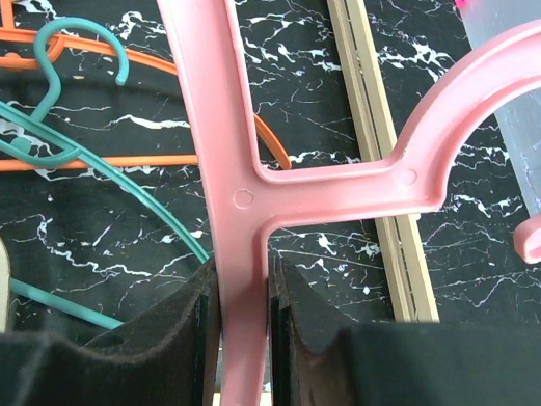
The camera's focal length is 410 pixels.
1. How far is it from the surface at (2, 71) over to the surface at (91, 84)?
Approx. 5.8 centimetres
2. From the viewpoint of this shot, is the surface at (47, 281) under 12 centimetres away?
No
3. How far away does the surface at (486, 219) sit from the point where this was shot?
Approx. 44.2 centimetres
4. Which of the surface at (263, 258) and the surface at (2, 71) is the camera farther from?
The surface at (2, 71)
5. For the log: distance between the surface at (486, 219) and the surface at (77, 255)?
Approx. 40.3 centimetres
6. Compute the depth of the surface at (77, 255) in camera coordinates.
Approx. 26.8 centimetres
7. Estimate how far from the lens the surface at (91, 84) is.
Approx. 31.1 centimetres
